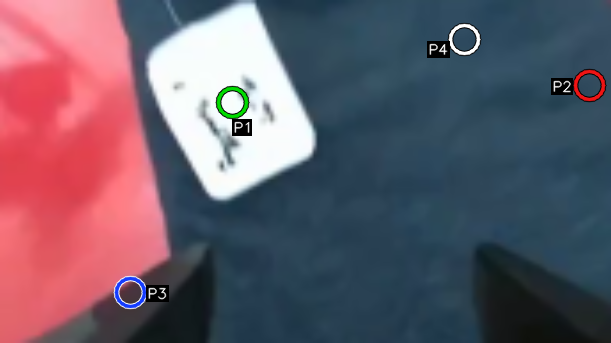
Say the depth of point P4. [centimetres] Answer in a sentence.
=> Judging by eye, point P4 is 16.3 centimeters from the camera.
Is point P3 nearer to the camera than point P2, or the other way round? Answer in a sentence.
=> Comparing point P2 and point P3, the smaller distance from the camera belongs to point P3.
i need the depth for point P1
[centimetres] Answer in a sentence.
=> The distance from the camera to point P1 is 14.8 centimeters.
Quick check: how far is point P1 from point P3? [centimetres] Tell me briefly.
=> Straight-line distance, point P1 to point P3: 8.0 centimeters.
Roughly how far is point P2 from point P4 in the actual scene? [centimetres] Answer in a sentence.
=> Point P4 lies at a distance from point P2 of about 4.2 centimeters.
